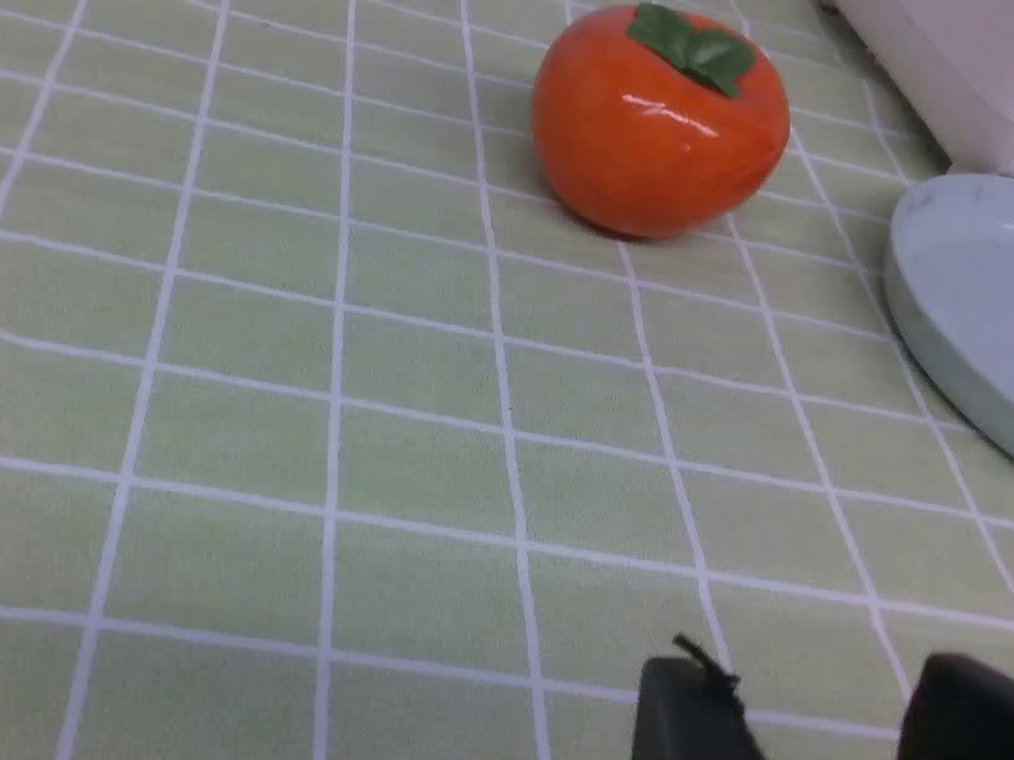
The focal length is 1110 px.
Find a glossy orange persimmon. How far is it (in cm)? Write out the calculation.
Pixel: (659, 124)
Edge pixels: (533, 90), (780, 160)
Apparent span = √((780 - 533)² + (160 - 90)²) = 257 px
Actual span ≈ 8.1 cm
Depth = focal length · actual span / apparent span = 1110 · 8.1 / 257 = 35.0 cm
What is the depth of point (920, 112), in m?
0.476
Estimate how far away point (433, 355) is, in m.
0.300
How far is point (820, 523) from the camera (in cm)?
29.5
